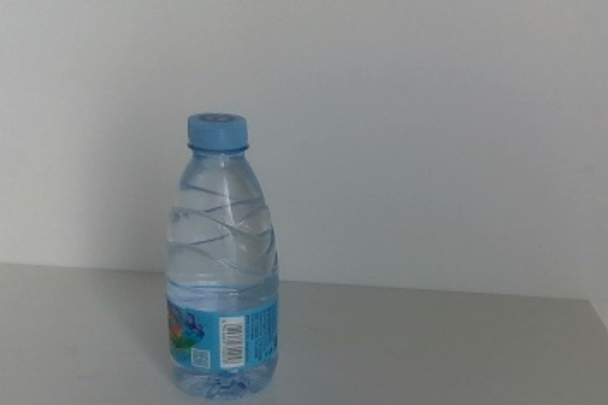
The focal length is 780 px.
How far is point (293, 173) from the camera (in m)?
0.634
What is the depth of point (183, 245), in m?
0.460
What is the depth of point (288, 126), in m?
0.616
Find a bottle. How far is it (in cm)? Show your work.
Pixel: (223, 261)
Edge pixels: (223, 114), (223, 398)
Span in the image = 398 - 114 = 284 px
Actual span ≈ 17.2 cm
Distance from the camera = focal length · actual span / span in the image = 780 · 17.2 / 284 = 47.2 cm
